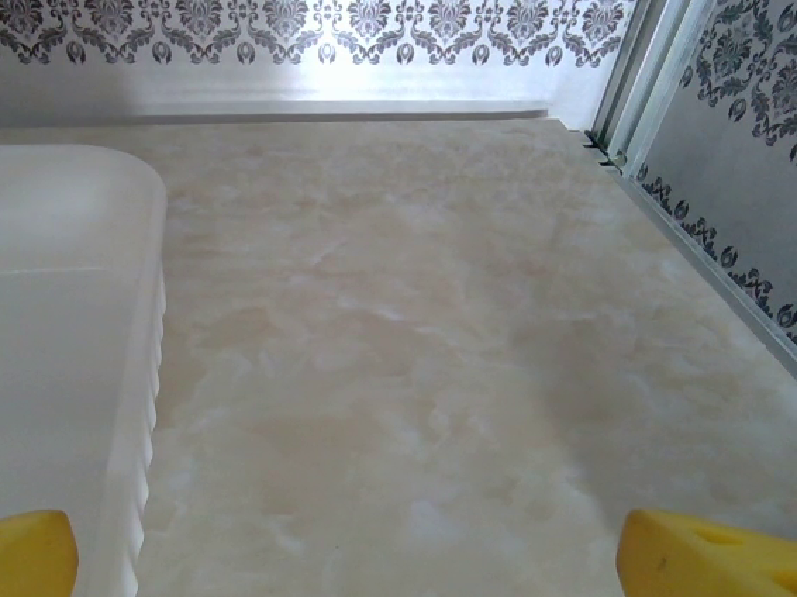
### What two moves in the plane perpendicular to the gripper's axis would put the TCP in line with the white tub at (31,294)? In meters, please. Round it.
0.15 left; 0.03 down

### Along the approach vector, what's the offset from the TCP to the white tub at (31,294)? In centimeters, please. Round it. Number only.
18

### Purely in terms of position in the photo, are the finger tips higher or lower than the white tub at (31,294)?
lower

